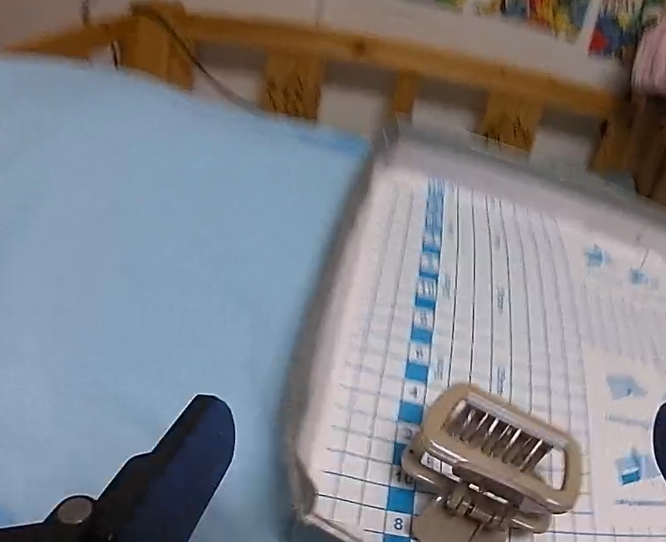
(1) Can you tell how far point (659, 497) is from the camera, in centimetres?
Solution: 18.7 cm
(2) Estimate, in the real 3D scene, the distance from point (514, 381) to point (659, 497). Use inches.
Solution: 3.6 in
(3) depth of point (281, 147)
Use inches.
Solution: 11.5 in
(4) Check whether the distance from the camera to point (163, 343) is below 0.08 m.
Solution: no
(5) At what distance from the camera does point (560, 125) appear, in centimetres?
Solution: 98.9 cm
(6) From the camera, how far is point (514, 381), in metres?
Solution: 0.224 m
